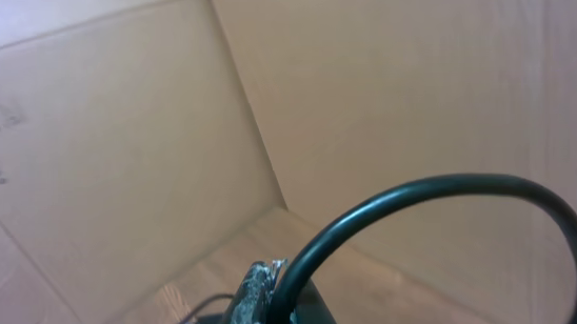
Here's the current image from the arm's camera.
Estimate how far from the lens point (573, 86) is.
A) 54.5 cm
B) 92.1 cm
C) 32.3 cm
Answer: C)
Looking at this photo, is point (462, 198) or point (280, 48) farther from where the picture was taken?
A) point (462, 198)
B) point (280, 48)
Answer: B)
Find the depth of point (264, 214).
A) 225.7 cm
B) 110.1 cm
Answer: B)
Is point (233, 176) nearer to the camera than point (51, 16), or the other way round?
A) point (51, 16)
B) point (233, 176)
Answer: A)
